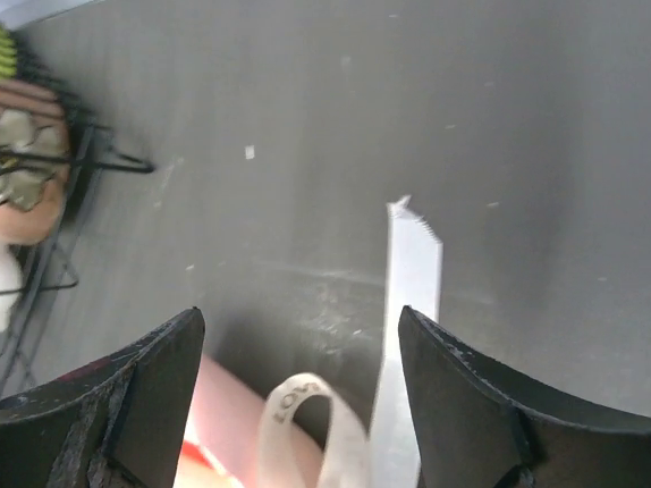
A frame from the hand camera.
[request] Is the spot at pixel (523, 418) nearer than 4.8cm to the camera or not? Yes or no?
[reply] No
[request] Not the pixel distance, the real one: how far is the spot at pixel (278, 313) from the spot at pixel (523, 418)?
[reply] 20.2cm
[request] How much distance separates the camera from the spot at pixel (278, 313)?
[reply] 25.9cm
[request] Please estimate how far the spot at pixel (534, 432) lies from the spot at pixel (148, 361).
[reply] 7.5cm
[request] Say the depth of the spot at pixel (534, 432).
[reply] 6.1cm
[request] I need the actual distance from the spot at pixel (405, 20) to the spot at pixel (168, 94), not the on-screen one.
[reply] 16.9cm
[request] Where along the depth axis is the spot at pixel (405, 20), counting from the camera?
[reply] 21.2cm
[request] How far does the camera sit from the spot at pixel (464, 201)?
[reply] 20.1cm
